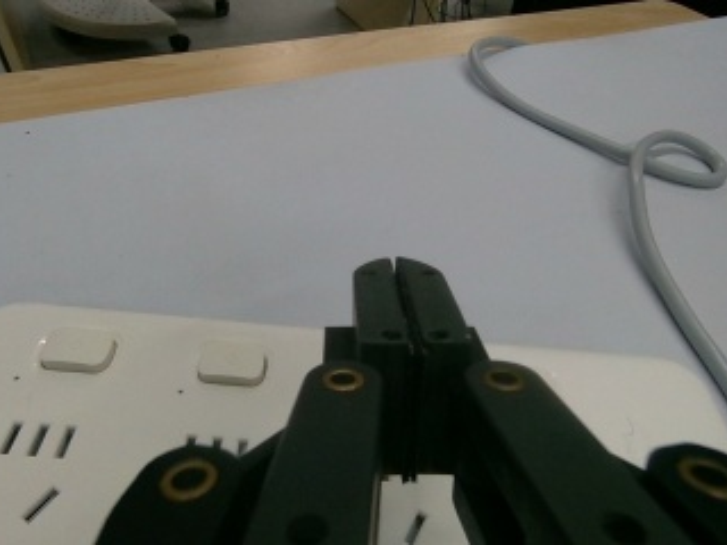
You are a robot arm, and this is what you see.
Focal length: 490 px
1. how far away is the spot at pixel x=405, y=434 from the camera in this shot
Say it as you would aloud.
eighty-one millimetres
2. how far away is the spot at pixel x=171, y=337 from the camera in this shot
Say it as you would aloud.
one hundred thirty-nine millimetres
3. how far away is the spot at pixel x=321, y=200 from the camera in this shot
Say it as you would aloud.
two hundred thirty-three millimetres
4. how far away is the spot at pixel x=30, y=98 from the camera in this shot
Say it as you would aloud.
two hundred eighty-six millimetres
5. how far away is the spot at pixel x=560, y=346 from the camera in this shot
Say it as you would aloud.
one hundred ninety-four millimetres
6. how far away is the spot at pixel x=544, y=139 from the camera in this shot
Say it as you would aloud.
two hundred ninety-seven millimetres
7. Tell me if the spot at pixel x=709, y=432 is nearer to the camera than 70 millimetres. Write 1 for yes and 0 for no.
0
